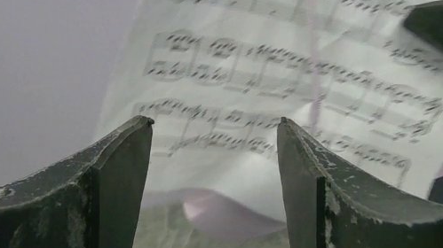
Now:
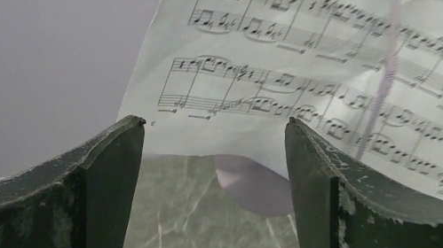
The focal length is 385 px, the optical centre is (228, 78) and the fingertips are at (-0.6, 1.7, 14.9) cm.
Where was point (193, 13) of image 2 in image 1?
[148, 65]
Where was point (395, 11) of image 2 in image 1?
[320, 52]
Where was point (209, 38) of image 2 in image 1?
[164, 84]
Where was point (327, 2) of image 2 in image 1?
[262, 47]
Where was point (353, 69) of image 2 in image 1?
[294, 103]
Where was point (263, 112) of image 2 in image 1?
[219, 147]
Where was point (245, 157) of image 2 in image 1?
[208, 189]
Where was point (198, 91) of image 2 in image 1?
[159, 131]
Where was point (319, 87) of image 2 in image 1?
[266, 121]
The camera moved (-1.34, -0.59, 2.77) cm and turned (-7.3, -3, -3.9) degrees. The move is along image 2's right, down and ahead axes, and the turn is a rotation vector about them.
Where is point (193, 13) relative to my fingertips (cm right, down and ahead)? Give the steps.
Same point in image 1: (148, 65)
Lens distortion: small, but there's too little parallax to triangulate reliably
Estimated depth ≈ 15.0 cm
Right of the camera = (x - centre x) · depth / focal length = (193 - 228) · 15.0 / 385 = -1.4 cm
Down from the camera = (y - centre y) · depth / focal length = (13 - 78) · 15.0 / 385 = -2.5 cm
From the fingertips = (right, down, depth) - fingertips = (-1.4, -2.5, 15.0) - (-0.6, 1.7, 14.9) = (-0.8, -4.2, 0.1) cm
Would closing now pinch that exact spot? no
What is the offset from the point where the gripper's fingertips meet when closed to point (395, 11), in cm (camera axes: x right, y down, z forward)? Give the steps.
Same point in image 1: (320, 52)
Lens distortion: small
With the camera's turn undone = (320, 52) rotated by (7.3, 3, 3.9) degrees = (347, 9)
Parallax in x = 347 - 395 = -48 px
Pixels from centre = 347 - 228 = 119 px
Depth = (focal length · move right - pixels from centre · move ahead) / parallax = (385 · (-1.34) - 119 · 2.77) / (-48) = (-515.9 - 329.63) / (-48) = -845.53 / (-48) = 17.6 cm
Right of the camera = (x - centre x) · depth / focal length = (395 - 228) · 17.6 / 385 = 7.6 cm
Down from the camera = (y - centre y) · depth / focal length = (11 - 78) · 17.6 / 385 = -3.1 cm
From the fingertips = (right, down, depth) - fingertips = (7.6, -3.1, 17.6) - (-0.6, 1.7, 14.9) = (8.2, -4.8, 2.7) cm
Would closing now pinch that exact spot? no
